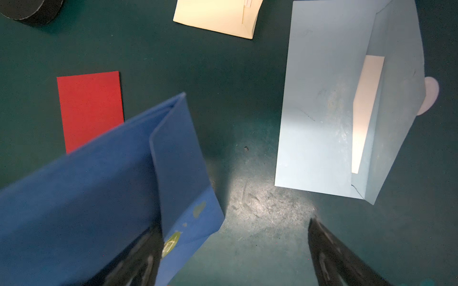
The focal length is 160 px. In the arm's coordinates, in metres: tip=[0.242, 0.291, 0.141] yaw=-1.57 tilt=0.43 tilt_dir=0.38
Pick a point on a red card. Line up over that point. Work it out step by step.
Red card: at (89, 106)
Where the gripper would land: (248, 173)
Error right in the image ~ -0.250 m
Error up in the image ~ 0.086 m
Image right, in the arm's axes = (cos(yaw), sin(yaw)) = (cos(-1.57), sin(-1.57)) = (0.001, -1.000)
Image up, in the arm's axes = (-sin(yaw), cos(yaw)) = (1.000, 0.001)
Move = error right * image right + error up * image up = -0.250 * (0.001, -1.000) + 0.086 * (1.000, 0.001) = (0.086, 0.250) m
Goal = tip + move = (0.242, 0.291) + (0.086, 0.250) = (0.328, 0.541) m
Distance to move = sqrt(0.086**2 + 0.250**2) = 0.264 m
Lined up already (within 0.02 m)? 0.264 >= 0.02, so no
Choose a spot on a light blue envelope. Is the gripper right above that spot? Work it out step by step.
Light blue envelope: at (322, 111)
Where the gripper would land: (248, 173)
Error right in the image ~ 0.089 m
Error up in the image ~ 0.077 m
Image right, in the arm's axes = (cos(yaw), sin(yaw)) = (cos(-1.57), sin(-1.57)) = (0.001, -1.000)
Image up, in the arm's axes = (-sin(yaw), cos(yaw)) = (1.000, 0.001)
Move = error right * image right + error up * image up = 0.089 * (0.001, -1.000) + 0.077 * (1.000, 0.001) = (0.077, -0.089) m
Goal = tip + move = (0.242, 0.291) + (0.077, -0.089) = (0.319, 0.202) m
Distance to move = sqrt(0.077**2 + (-0.089)**2) = 0.118 m
Lined up (within 0.02 m)? 0.118 >= 0.02, so no
